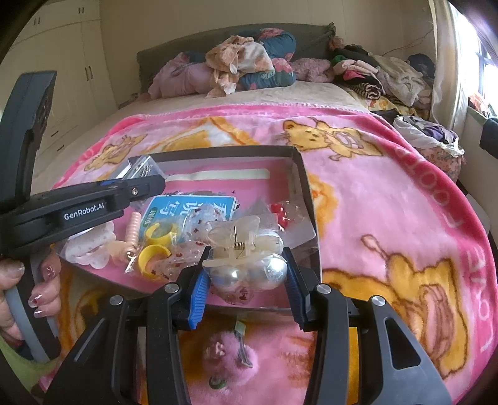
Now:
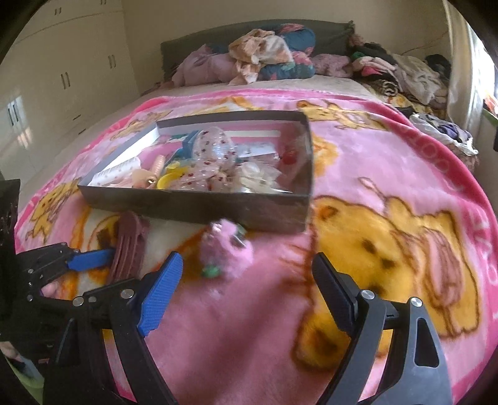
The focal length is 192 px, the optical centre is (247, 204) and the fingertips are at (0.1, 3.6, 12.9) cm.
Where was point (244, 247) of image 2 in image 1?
[250, 366]
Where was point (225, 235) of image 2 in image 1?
[229, 358]
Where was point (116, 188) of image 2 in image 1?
[93, 269]
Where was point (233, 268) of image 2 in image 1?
[241, 382]
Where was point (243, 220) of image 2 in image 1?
[242, 320]
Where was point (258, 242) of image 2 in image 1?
[259, 338]
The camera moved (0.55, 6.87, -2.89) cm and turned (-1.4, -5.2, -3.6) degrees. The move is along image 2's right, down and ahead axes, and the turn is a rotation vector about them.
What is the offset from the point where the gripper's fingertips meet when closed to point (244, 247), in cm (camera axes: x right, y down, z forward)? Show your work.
In image 1: (250, 366)
Lens distortion: too large to triangulate
Estimated depth ~ 11.5 cm
Right of the camera = (x - centre x) * depth / focal length = (244 - 247) * 11.5 / 192 = -0.2 cm
Down from the camera = (y - centre y) * depth / focal length = (247 - 204) * 11.5 / 192 = 2.6 cm
Offset = (right, down, depth) - fingertips = (-0.2, 2.6, 11.5) - (0.1, 3.6, 12.9) = (-0.3, -1.0, -1.4) cm
Between the fingers? maybe
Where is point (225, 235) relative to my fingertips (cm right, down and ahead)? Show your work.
In image 1: (229, 358)
Lens distortion: too large to triangulate
Estimated depth ~ 11.5 cm
Right of the camera = (x - centre x) * depth / focal length = (225 - 247) * 11.5 / 192 = -1.3 cm
Down from the camera = (y - centre y) * depth / focal length = (235 - 204) * 11.5 / 192 = 1.9 cm
Offset = (right, down, depth) - fingertips = (-1.3, 1.9, 11.5) - (0.1, 3.6, 12.9) = (-1.4, -1.7, -1.4) cm
Between the fingers? no
